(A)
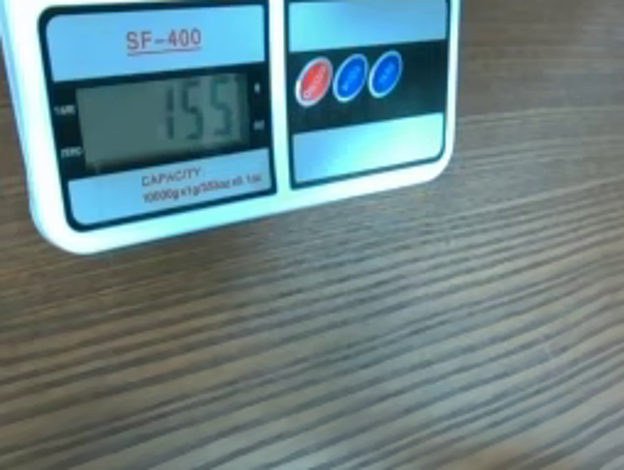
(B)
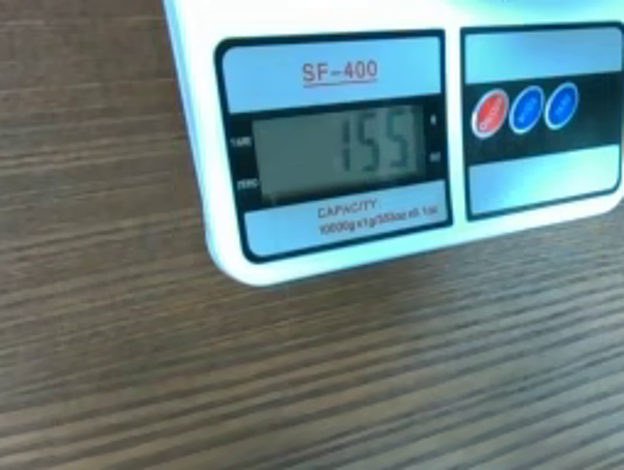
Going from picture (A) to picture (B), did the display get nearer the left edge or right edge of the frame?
right edge

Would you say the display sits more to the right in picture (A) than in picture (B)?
no

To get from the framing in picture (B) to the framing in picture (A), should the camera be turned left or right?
right

